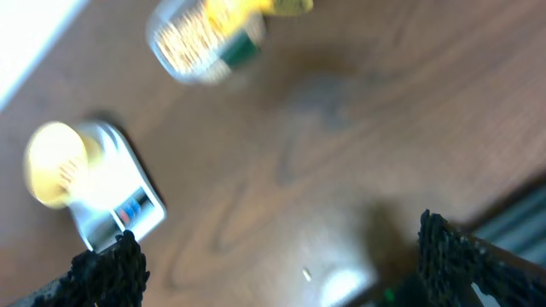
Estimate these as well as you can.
What's the lateral misalignment of the scale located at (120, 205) relative to the jaws? [cm]
Close to 23.6 cm left.
What's the forward offset of the scale from the fingertips along the tool axis? [cm]
28.3 cm.
